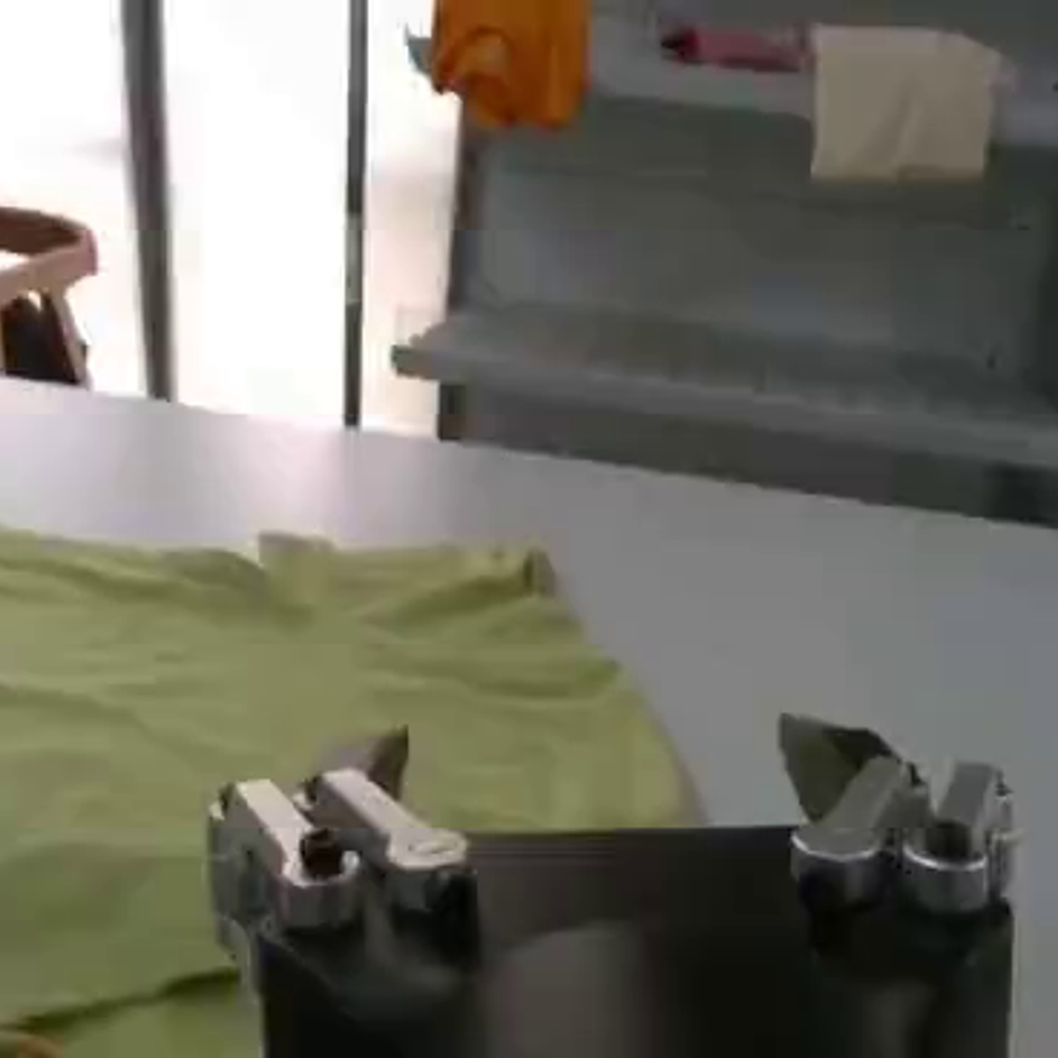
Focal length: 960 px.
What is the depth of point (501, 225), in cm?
152.7
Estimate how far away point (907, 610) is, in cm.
52.0
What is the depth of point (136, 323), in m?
1.963
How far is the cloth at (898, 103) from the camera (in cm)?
104.6
